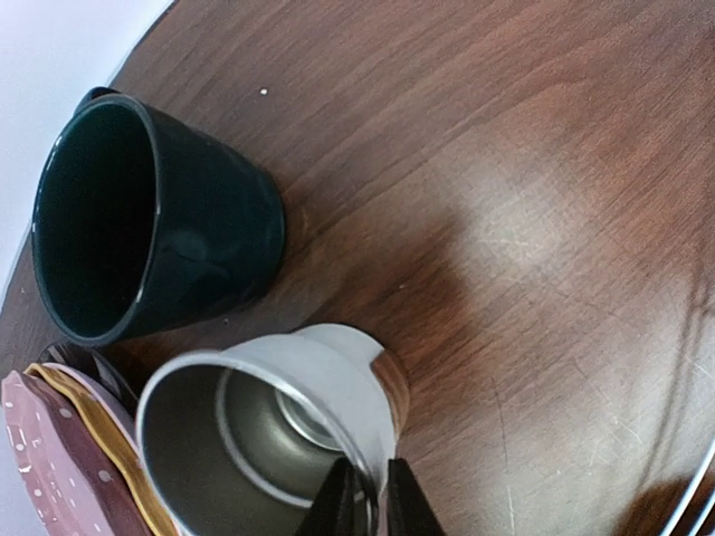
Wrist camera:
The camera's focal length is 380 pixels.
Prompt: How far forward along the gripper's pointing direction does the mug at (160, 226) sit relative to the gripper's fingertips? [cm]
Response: 2.6 cm.

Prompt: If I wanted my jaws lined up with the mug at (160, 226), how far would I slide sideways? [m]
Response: Left by 0.058 m.

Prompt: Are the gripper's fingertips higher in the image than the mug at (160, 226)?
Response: No.

